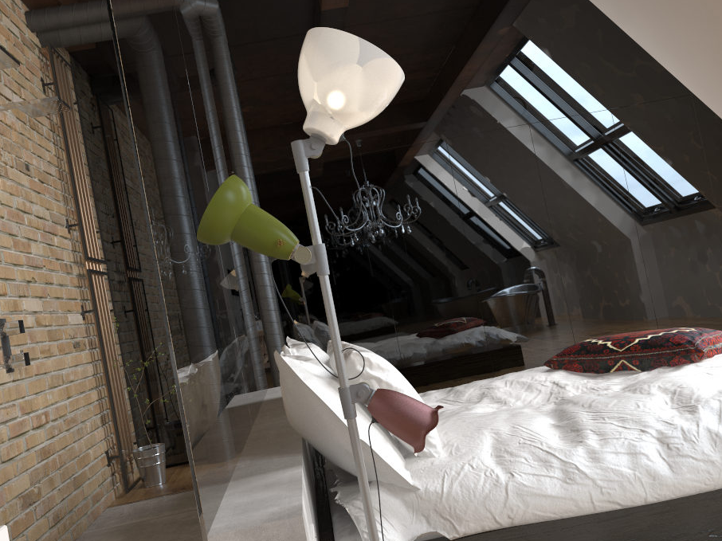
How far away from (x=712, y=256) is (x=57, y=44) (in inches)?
197

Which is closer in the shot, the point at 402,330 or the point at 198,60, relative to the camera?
the point at 198,60

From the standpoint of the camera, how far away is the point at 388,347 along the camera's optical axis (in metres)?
5.28

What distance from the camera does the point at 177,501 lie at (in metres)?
4.00

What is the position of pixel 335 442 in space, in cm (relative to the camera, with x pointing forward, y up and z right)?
(212, -51, -8)

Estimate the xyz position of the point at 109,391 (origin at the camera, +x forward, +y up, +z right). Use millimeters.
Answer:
(4356, -752, -1561)

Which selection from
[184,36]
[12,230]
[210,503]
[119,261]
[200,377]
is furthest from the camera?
[119,261]

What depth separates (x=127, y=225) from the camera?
5165mm

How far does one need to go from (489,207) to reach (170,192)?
3818mm

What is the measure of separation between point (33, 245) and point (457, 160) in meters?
3.08

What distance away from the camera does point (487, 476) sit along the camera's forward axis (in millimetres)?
2092

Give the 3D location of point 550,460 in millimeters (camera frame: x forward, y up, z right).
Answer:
(2128, -566, 564)

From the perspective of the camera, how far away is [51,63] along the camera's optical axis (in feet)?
14.6

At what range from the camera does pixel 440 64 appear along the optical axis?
543cm

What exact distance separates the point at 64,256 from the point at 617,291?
395 centimetres

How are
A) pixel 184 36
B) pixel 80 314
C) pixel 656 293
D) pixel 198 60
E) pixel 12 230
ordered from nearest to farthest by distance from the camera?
1. pixel 184 36
2. pixel 12 230
3. pixel 198 60
4. pixel 80 314
5. pixel 656 293

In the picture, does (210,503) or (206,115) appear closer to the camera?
(210,503)

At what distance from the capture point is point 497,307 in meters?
5.37

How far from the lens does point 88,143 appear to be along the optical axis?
17.0 ft

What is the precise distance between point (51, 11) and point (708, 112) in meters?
4.82

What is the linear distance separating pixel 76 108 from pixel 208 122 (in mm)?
1740

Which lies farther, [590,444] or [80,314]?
[80,314]

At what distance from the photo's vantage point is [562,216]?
5.45 m
